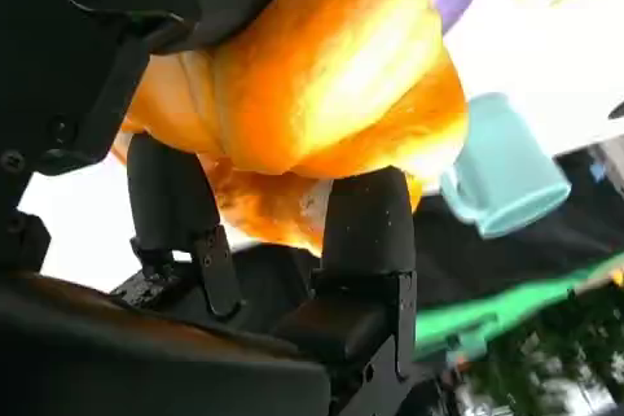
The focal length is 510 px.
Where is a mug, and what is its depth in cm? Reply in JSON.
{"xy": [504, 184], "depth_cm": 39.3}
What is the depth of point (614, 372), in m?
3.48
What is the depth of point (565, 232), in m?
0.91
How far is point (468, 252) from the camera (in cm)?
84.0
